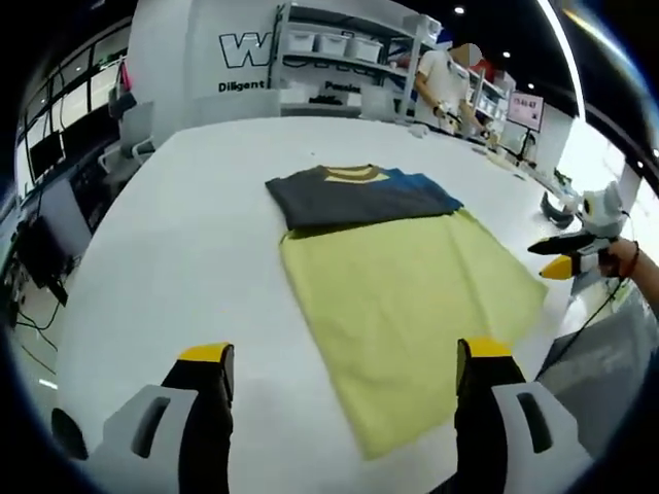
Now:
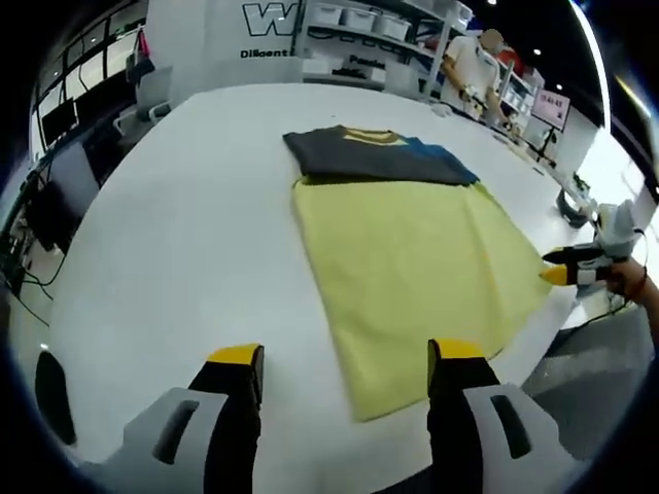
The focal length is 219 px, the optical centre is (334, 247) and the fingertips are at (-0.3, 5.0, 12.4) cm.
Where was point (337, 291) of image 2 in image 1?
[335, 347]
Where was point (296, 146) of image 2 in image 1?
[279, 196]
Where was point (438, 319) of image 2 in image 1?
[432, 358]
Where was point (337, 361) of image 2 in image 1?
[341, 409]
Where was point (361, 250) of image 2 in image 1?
[354, 303]
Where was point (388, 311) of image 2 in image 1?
[385, 359]
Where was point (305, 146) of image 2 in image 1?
[289, 196]
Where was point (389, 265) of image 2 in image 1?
[382, 313]
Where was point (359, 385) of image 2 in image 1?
[363, 430]
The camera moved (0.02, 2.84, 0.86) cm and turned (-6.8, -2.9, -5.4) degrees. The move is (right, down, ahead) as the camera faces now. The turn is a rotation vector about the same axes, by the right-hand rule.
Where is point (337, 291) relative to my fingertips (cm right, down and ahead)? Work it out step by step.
Same point in image 1: (335, 347)
Lens distortion: too large to triangulate
Estimated depth: about 16.7 cm
Right of the camera = (x - centre x) * depth / focal length = (337 - 334) * 16.7 / 219 = 0.2 cm
Down from the camera = (y - centre y) * depth / focal length = (291 - 247) * 16.7 / 219 = 3.4 cm
From the fingertips = (right, down, depth) - fingertips = (0.2, 3.4, 16.7) - (-0.3, 5.0, 12.4) = (0.5, -1.6, 4.3) cm
If I closed now, would that point be between the fingertips? no
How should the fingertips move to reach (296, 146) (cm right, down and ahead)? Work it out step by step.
Same point in image 1: (279, 196)
Lens distortion: too large to triangulate
Estimated depth: about 29.3 cm
Right of the camera: about -5.7 cm
Down from the camera: about -14.7 cm
From the fingertips = (right, down, depth) - fingertips = (-5.7, -14.7, 29.3) - (-0.3, 5.0, 12.4) = (-5.4, -19.7, 16.9) cm
If I closed now, would that point be between the fingertips? no
